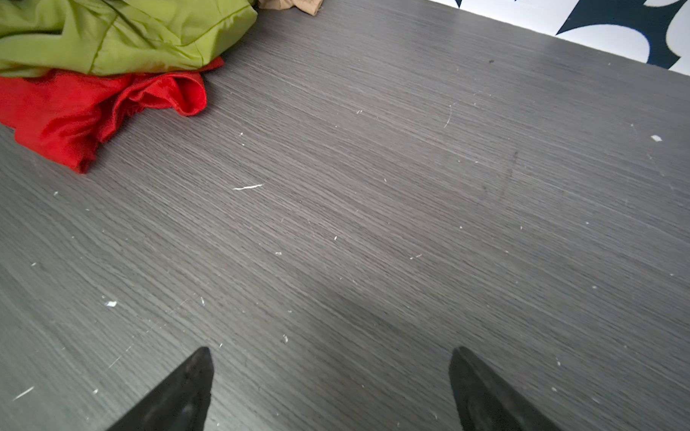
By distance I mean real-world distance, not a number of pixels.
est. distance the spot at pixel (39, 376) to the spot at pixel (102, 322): 3.9 cm.
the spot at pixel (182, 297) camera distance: 16.6 cm.
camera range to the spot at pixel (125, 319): 15.9 cm.
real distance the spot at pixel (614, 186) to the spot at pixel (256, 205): 28.9 cm.
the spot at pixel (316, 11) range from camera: 32.1 cm.
